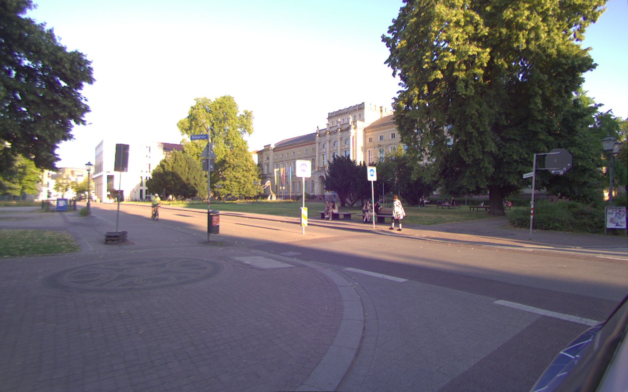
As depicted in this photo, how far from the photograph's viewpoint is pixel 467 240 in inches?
483

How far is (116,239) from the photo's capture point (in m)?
9.81

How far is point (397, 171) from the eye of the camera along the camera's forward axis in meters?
40.1

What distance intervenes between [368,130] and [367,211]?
63.3 m

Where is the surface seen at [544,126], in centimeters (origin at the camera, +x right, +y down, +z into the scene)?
(1475, -398, 2043)

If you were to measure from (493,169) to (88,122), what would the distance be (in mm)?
21645

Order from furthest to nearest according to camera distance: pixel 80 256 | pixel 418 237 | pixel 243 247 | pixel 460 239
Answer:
pixel 418 237 → pixel 460 239 → pixel 243 247 → pixel 80 256

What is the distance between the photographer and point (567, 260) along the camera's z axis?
758 cm

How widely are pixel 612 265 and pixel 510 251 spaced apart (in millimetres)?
2375

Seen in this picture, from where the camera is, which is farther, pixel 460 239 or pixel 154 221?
pixel 154 221

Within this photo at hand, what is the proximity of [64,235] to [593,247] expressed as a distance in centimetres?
1759

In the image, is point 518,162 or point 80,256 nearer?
point 80,256

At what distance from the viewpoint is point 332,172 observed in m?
32.9

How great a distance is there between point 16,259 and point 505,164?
24365 millimetres

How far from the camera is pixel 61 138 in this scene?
1078cm

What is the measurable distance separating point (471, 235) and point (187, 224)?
14178 mm

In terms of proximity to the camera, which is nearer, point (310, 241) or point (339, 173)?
point (310, 241)

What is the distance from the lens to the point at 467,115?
21.4 meters

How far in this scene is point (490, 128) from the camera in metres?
21.1

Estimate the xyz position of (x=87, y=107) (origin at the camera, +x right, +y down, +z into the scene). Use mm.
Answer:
(-7802, -2864, 11416)

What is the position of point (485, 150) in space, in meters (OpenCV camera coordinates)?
(11.95, -2.72, 22.08)

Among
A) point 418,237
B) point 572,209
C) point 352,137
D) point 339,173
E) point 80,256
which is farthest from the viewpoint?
point 352,137

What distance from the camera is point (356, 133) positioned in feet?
258
